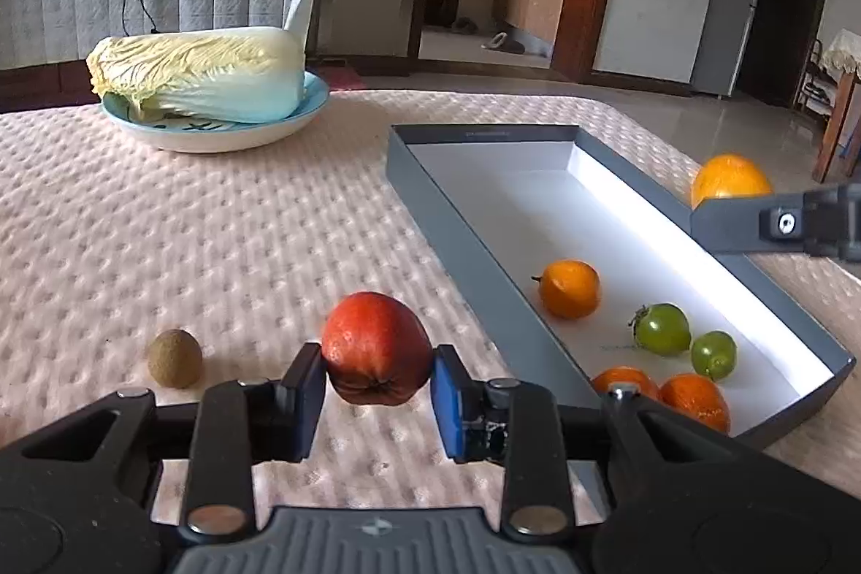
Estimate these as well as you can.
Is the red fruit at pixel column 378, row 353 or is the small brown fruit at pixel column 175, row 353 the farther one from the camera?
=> the small brown fruit
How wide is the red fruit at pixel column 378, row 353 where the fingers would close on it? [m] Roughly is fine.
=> 0.03 m
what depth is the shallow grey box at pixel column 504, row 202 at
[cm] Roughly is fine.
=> 39 cm
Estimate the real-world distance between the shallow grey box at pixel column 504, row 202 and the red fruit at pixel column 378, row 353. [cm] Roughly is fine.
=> 27 cm
